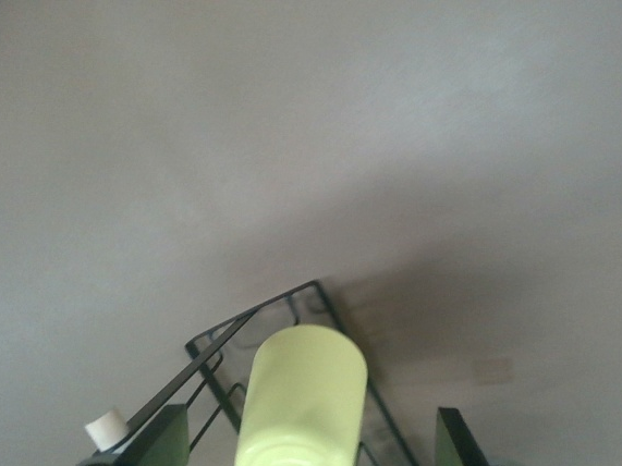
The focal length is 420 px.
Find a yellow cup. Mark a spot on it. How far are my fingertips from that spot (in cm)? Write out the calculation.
Where the fingertips would meet: at (315, 416), depth ≈ 16.4 cm
Yellow cup: at (305, 394), depth ≈ 19.0 cm
Forward = object depth − fingertip depth = 19.0 − 16.4 = 2.6 cm
Right of the fingertips ≈ -0.6 cm
Down from the fingertips ≈ 0.0 cm
Distance = √(forward² + right² + down²) = √(2.6² + (-0.6)² + 0.0²) = 2.7 cm
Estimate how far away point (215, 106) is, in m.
0.32
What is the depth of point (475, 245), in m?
0.31
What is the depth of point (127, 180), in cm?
34.2
